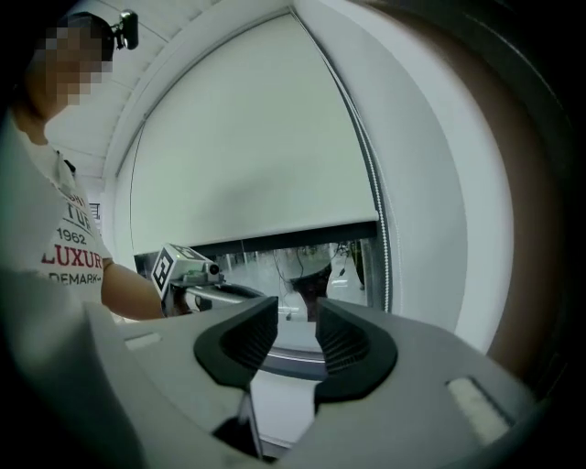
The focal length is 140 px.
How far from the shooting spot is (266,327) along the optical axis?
9.1 cm

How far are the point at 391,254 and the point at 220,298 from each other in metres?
0.37

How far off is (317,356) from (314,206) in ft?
2.32

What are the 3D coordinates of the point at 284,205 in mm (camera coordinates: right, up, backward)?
(-36, 75, -388)

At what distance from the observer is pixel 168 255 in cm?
14.8

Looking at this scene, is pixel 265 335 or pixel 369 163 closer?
pixel 265 335

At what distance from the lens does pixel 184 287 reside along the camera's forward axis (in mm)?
140

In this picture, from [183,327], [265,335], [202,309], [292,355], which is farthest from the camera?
[292,355]

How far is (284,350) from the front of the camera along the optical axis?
60.8cm

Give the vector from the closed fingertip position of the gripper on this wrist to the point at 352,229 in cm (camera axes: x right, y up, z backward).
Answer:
(16.3, 6.0, -27.0)

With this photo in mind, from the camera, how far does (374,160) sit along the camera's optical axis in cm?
30.4

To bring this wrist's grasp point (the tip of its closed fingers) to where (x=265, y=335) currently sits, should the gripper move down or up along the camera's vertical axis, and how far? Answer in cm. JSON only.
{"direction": "down", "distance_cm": 2.4}

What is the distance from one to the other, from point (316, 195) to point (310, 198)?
16mm

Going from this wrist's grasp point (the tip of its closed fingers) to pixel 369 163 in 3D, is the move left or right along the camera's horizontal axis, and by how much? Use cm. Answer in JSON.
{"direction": "right", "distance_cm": 19.4}

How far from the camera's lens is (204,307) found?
0.433 feet

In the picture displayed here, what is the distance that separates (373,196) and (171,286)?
430 mm

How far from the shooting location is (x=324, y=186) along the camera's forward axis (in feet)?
1.17

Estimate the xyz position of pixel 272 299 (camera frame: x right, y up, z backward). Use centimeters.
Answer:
(-1.9, -5.4, -10.3)

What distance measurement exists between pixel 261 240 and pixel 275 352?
0.64 metres

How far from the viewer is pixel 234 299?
0.450ft

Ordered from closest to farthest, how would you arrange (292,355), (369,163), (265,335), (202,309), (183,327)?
(183,327), (265,335), (202,309), (369,163), (292,355)

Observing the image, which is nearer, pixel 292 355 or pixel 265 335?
pixel 265 335

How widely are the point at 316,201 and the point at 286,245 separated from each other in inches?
6.60

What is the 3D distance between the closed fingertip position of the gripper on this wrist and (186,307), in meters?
0.15

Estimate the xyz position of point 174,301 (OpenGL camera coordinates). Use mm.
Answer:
(-164, -94, -138)

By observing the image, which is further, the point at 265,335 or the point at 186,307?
the point at 186,307

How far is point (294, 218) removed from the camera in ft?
1.24
